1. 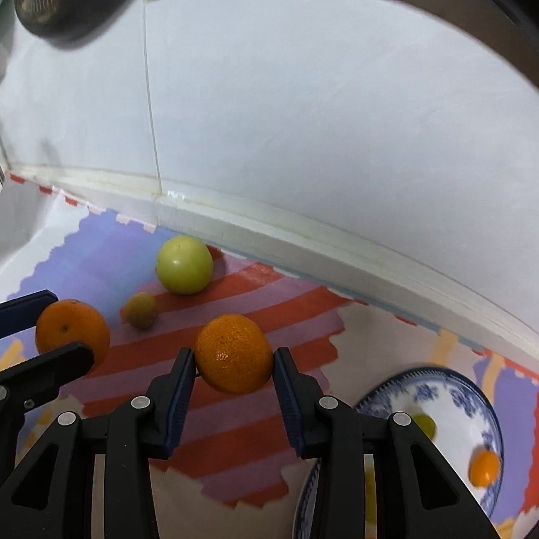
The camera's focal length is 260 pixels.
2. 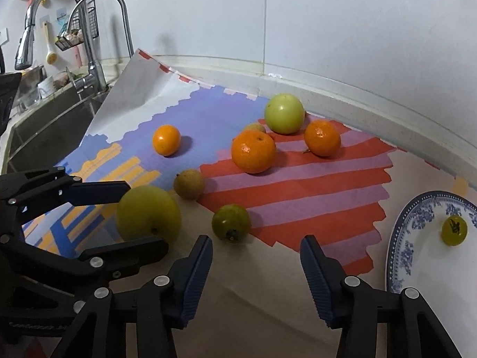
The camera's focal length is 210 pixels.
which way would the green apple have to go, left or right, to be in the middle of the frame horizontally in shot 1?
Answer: Right.
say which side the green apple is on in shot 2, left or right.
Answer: Left.
